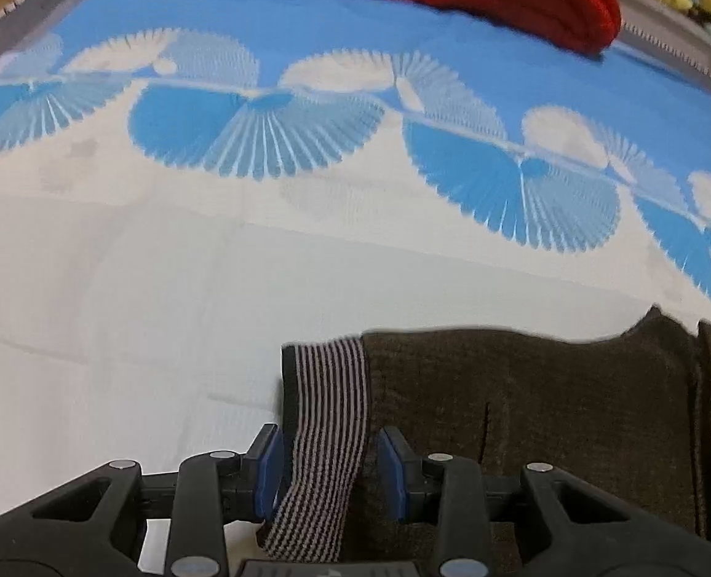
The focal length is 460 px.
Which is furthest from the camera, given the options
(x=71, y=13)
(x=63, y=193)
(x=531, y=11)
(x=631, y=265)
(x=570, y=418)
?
(x=531, y=11)

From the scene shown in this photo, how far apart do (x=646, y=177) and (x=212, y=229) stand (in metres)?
0.55

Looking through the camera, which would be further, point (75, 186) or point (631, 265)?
point (631, 265)

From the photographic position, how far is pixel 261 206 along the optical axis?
36.7 centimetres

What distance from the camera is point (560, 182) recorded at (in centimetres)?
46.5

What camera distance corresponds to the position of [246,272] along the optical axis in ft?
1.07

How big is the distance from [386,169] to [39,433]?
36.1 cm

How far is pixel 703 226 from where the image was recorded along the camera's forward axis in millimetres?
495

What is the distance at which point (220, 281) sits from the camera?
319 millimetres

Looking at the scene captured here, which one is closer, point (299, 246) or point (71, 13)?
point (299, 246)

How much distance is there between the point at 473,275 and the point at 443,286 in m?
0.03

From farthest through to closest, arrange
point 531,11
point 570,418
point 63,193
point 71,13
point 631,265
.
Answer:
point 531,11 > point 71,13 > point 631,265 > point 63,193 > point 570,418

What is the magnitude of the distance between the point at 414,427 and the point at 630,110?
28.46 inches

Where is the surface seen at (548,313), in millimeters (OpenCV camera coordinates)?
(160, 18, 356)

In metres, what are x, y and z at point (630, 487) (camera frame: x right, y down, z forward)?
(0.185, 0.127, 0.243)

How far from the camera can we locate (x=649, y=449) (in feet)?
0.85

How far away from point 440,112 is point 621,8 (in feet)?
3.62

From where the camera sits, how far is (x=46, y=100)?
0.42 m

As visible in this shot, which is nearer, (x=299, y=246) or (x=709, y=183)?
(x=299, y=246)

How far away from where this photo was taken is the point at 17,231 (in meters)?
0.32

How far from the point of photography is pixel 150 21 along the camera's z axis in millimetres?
561

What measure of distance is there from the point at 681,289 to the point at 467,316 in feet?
0.93

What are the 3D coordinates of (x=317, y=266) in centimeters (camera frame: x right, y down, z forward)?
(-2.9, -1.7, 34.1)
